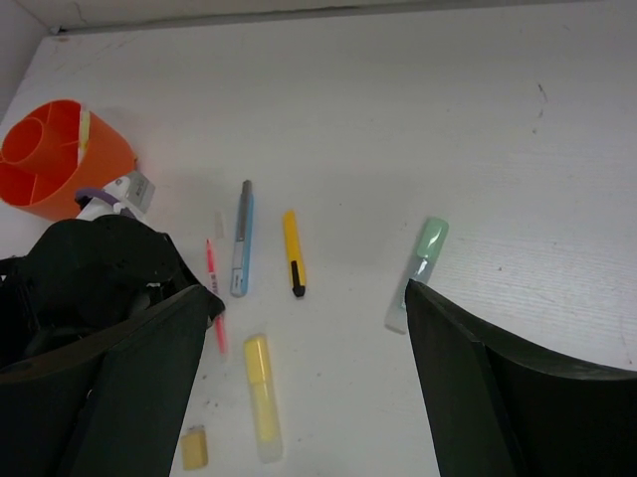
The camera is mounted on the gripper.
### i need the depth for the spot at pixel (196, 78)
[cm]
57.2 centimetres

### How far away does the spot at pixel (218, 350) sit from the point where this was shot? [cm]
42.9 centimetres

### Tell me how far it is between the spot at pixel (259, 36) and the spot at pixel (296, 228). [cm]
31.0 centimetres

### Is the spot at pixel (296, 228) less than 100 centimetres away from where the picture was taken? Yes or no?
Yes

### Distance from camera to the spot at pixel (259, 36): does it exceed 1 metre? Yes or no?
No

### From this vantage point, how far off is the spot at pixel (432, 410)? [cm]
11.5 centimetres

